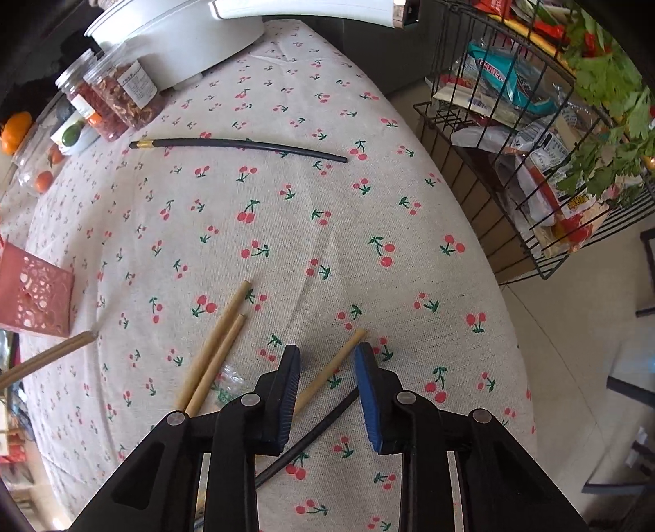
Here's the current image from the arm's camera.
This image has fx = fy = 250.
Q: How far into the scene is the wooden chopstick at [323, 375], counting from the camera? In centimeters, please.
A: 12.3
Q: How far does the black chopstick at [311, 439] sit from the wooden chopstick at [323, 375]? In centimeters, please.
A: 3.5
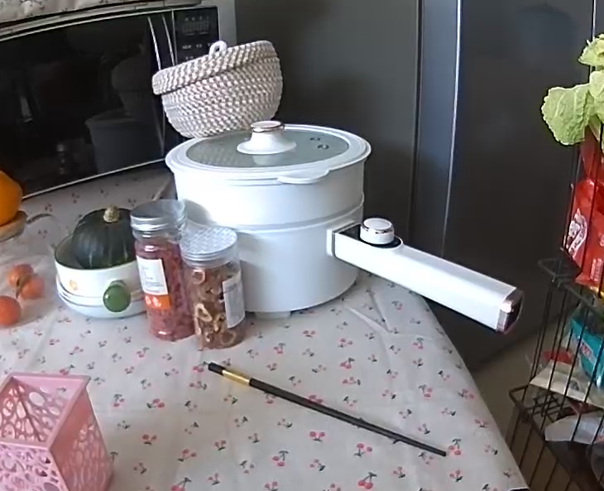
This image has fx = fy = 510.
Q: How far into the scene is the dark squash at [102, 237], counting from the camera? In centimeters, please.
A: 58.1
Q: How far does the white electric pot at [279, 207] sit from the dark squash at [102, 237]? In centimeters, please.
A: 22.6
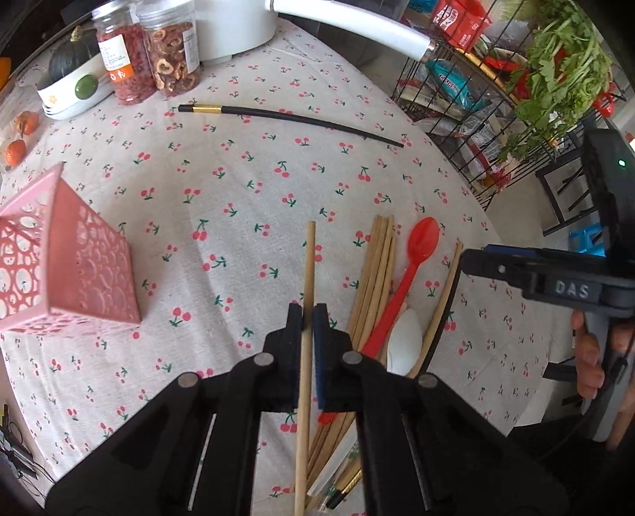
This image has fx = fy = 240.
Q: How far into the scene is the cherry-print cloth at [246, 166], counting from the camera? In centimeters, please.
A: 19.8
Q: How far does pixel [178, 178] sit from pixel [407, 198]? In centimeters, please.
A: 20.9
